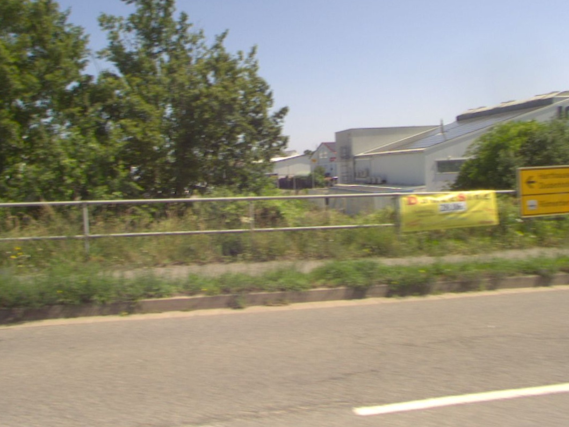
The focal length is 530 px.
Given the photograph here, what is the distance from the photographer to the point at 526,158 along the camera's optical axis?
2434 cm

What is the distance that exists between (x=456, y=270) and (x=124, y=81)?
8.12 metres

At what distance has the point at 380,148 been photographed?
6464cm

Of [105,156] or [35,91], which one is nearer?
[105,156]

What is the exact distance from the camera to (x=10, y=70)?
11353 millimetres

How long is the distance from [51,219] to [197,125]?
3.52 metres

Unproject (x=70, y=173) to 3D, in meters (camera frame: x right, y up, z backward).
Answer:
(-4.32, 0.77, -10.50)

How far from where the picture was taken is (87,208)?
995 centimetres

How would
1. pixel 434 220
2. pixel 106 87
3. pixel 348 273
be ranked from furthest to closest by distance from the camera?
pixel 106 87
pixel 434 220
pixel 348 273

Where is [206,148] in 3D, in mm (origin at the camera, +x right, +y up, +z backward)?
(-2112, 1674, -14021)

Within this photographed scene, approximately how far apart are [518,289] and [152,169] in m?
8.28

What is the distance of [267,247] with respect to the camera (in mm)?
10007

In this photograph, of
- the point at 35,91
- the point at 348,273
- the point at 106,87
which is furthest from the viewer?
the point at 35,91

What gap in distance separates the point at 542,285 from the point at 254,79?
342 inches

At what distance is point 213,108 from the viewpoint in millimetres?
11052

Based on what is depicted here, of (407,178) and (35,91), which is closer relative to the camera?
(35,91)

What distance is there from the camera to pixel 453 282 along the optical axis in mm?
7640

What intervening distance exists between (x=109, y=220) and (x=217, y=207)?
7.24 feet

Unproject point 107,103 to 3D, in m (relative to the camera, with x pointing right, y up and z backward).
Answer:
(-4.12, 2.45, -12.03)

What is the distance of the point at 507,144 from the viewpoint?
2513 cm

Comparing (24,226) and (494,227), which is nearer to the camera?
(24,226)

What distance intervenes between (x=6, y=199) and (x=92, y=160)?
2134 mm

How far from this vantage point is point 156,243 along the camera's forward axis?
393 inches
